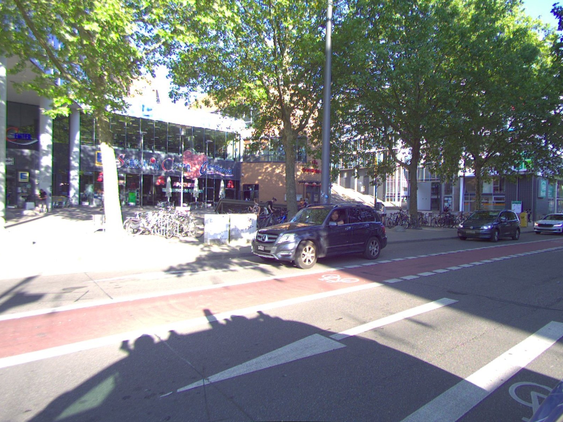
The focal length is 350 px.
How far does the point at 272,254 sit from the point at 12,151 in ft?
98.4

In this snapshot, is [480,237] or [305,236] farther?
[480,237]

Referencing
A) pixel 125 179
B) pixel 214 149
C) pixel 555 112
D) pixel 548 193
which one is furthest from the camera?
pixel 548 193

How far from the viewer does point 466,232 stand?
17622 millimetres

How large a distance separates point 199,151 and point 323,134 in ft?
135

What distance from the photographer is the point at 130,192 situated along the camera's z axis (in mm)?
39045

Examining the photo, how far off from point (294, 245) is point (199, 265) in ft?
8.12

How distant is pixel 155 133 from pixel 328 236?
44.7 meters

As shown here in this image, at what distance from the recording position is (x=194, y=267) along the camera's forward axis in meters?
8.66

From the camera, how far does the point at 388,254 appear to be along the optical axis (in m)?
11.3

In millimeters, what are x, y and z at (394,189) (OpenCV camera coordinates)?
(23602, -4268, 72007)

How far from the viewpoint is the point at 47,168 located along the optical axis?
90.5 feet

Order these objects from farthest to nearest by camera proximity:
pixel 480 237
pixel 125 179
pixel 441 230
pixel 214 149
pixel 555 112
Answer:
pixel 214 149 → pixel 125 179 → pixel 555 112 → pixel 441 230 → pixel 480 237

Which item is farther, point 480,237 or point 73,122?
point 73,122

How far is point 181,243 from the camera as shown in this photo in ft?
39.3

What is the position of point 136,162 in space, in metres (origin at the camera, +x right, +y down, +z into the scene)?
(-16.03, -5.20, 39.04)

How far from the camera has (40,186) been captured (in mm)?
27391

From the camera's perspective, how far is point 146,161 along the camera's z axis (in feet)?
130

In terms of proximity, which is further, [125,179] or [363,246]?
[125,179]

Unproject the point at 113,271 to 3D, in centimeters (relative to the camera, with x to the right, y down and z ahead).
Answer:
(-377, 130, 797)

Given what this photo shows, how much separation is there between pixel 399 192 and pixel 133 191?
54.2m

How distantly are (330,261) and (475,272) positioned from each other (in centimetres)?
365

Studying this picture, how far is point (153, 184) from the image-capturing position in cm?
4285
